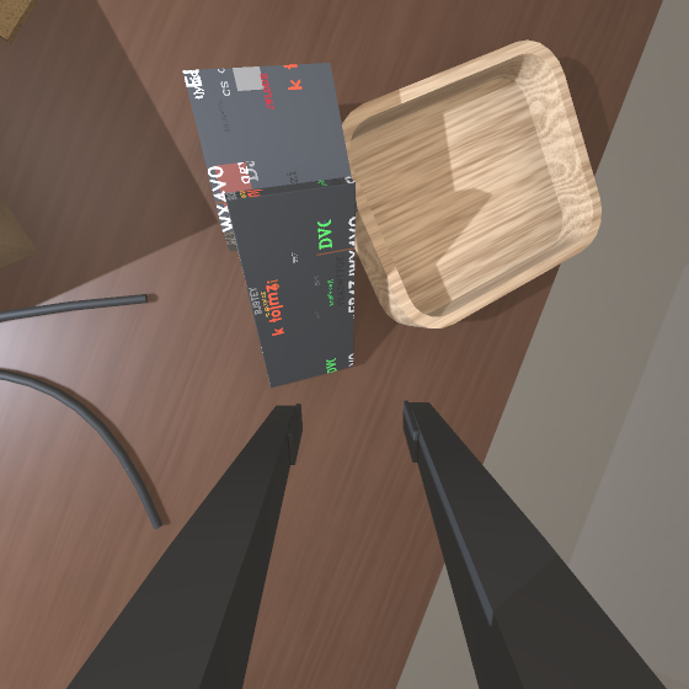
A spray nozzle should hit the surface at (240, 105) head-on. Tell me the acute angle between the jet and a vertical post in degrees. 0
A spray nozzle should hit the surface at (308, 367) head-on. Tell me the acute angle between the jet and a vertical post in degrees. 36
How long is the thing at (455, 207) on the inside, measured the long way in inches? 7
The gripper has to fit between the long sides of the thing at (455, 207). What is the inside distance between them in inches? 6
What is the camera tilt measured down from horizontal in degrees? 74
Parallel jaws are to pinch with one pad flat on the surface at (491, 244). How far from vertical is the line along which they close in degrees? 0
